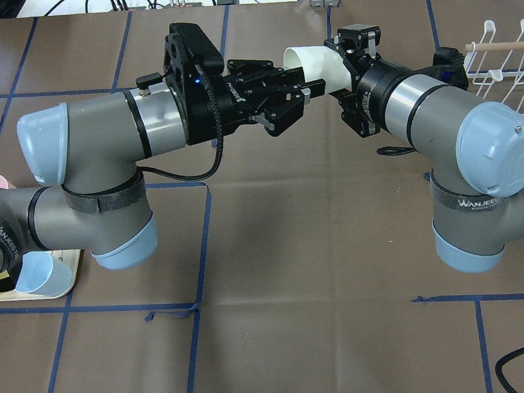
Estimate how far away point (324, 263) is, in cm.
81.6
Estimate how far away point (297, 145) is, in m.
0.919
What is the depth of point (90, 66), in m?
1.038
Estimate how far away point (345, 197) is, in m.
0.866
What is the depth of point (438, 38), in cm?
101.2
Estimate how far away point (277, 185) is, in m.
0.883
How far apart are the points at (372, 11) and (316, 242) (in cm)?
57.7
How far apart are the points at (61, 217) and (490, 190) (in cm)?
44.5
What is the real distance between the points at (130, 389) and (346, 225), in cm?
46.0
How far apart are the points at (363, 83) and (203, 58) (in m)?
0.180
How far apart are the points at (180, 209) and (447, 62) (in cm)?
58.3
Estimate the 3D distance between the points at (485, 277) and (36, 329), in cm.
80.2
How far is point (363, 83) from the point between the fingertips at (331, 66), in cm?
13.7
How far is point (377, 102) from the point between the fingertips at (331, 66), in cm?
17.2
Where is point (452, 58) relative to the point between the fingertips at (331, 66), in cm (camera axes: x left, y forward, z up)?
-14.0, -11.2, -1.9
